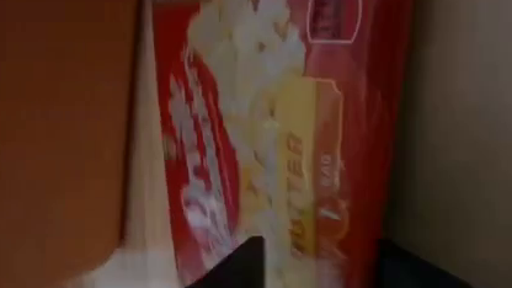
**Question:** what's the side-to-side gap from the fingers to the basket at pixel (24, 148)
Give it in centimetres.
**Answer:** left: 11.5 cm

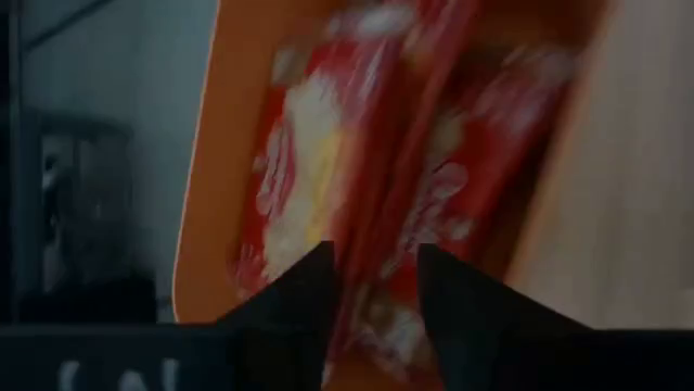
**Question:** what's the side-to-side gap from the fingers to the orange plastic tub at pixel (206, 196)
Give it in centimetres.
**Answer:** left: 9.8 cm

